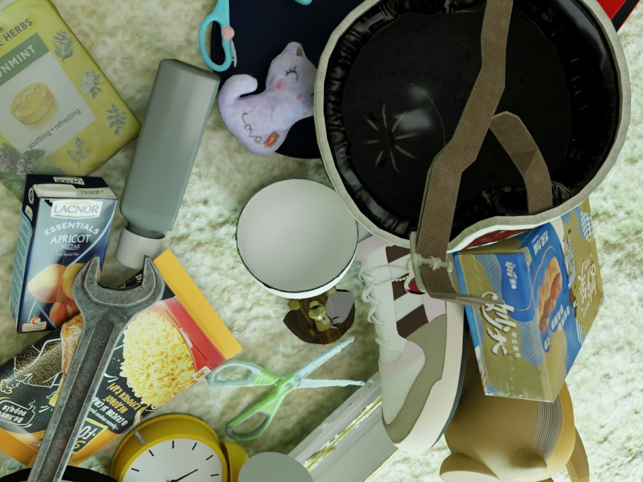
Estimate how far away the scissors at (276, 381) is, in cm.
65.4
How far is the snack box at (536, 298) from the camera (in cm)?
62.2
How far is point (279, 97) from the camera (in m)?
0.523
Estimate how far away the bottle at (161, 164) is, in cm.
51.2
